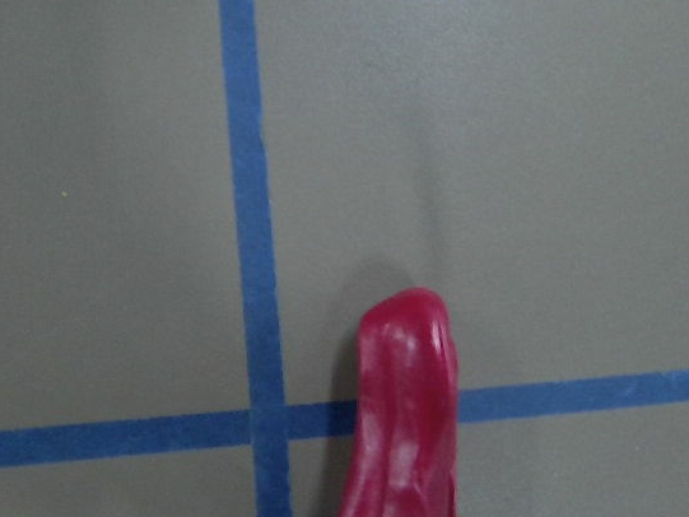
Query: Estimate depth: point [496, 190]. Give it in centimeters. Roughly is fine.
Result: About 18 centimeters.
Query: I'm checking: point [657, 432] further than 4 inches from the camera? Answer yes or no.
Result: Yes.
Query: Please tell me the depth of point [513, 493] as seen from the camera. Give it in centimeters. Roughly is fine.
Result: Somewhere near 17 centimeters.
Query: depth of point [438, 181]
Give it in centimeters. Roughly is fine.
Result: Around 18 centimeters.
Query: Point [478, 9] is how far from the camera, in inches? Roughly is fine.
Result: That's 7 inches.
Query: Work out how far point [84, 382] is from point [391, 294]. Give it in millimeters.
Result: It's about 89 millimeters.
